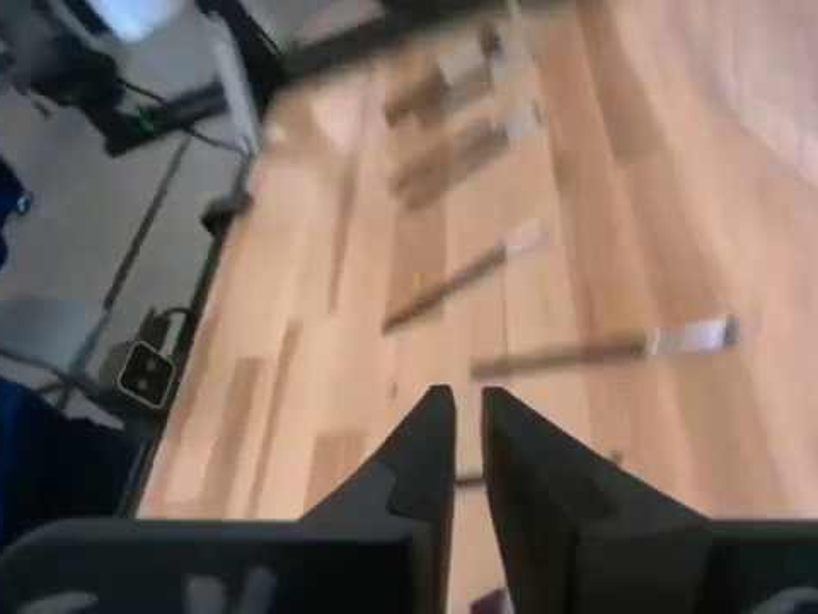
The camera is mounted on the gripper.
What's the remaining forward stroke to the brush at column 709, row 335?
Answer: Around 17.9 cm.
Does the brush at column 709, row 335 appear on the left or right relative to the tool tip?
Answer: Right.
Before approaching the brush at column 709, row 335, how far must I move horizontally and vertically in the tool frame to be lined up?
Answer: Right 14.9 cm, down 6.3 cm.
